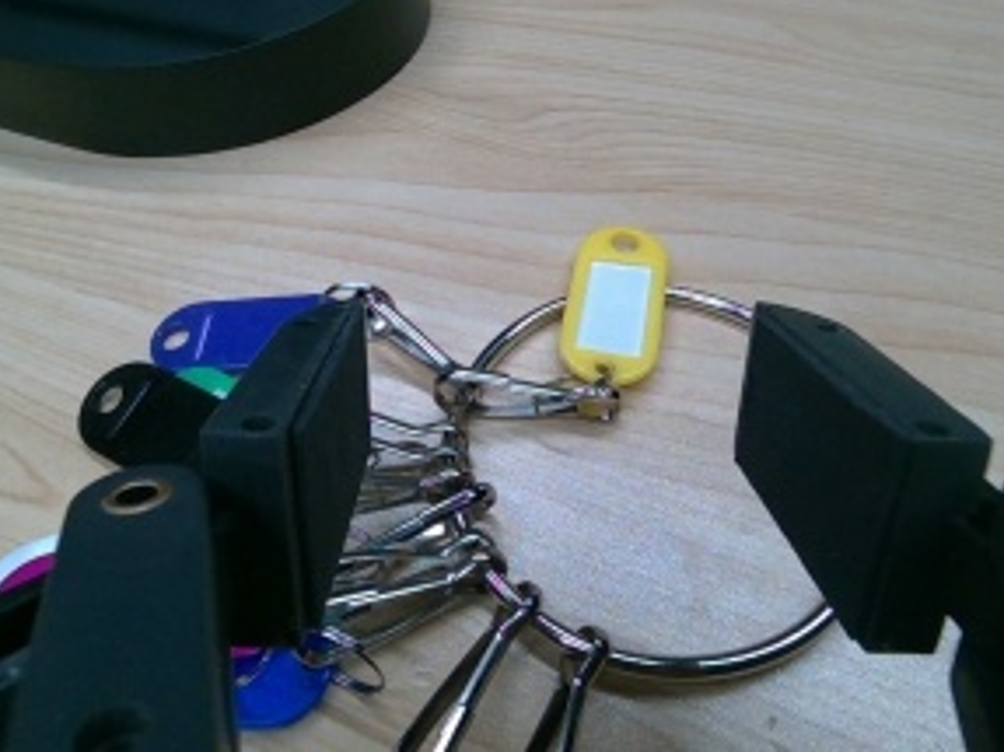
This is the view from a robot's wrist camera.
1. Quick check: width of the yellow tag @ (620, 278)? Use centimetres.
2.2 centimetres
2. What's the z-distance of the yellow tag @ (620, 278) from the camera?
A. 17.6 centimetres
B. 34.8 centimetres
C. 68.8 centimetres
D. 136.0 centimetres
A
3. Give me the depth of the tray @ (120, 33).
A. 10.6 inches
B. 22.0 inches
A
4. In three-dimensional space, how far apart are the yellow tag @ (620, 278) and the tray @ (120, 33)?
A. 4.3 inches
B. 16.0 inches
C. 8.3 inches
C
